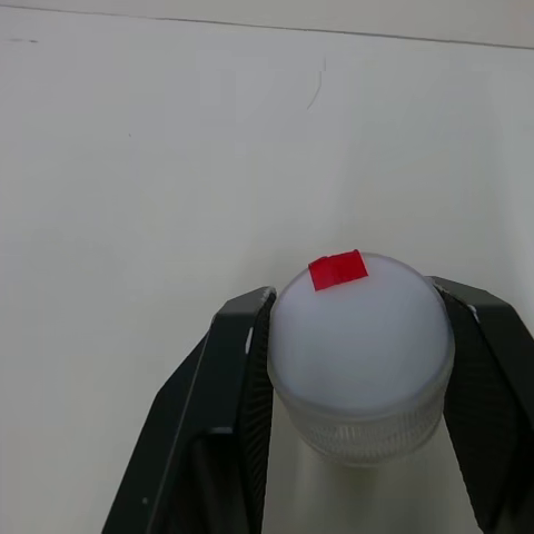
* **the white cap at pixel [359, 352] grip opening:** 34 millimeters
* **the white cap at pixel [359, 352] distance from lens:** 75 millimeters
